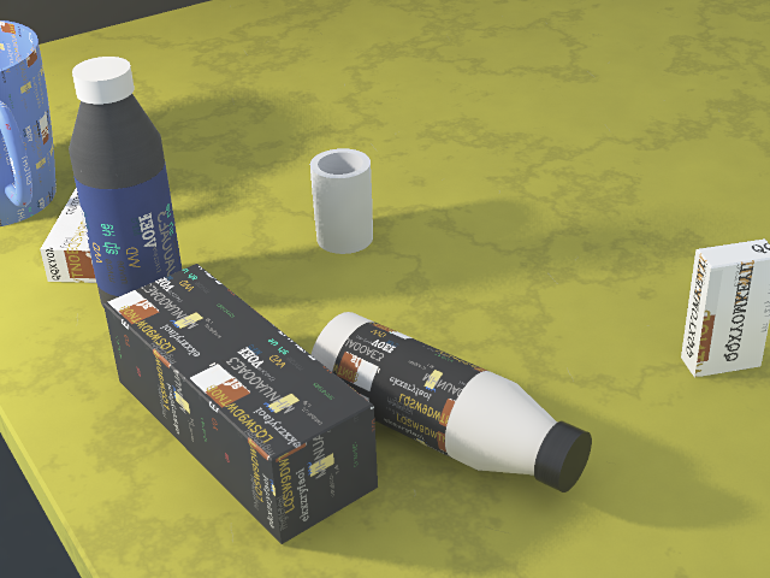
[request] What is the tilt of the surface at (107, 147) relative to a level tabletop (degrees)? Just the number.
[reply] 67
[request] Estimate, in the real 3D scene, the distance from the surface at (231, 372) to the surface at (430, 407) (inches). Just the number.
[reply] 3.7
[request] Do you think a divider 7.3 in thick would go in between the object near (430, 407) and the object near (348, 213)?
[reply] No.
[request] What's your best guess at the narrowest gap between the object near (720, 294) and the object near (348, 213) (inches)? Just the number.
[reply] 8.1
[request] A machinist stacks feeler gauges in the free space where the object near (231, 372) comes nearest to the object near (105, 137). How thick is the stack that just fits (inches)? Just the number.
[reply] 1.6
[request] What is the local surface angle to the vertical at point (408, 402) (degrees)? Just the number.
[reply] 28
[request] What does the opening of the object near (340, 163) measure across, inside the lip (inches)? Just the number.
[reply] 1.1
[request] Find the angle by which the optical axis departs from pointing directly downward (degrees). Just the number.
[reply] 55
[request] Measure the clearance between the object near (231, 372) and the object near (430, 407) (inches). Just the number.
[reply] 0.4
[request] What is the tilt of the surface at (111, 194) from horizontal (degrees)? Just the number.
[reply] 90
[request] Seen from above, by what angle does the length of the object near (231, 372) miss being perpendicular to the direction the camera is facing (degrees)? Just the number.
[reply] 51
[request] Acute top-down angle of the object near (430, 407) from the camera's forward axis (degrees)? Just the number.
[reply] 51
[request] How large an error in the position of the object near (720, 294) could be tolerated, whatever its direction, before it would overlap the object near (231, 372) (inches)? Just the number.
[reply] 7.2
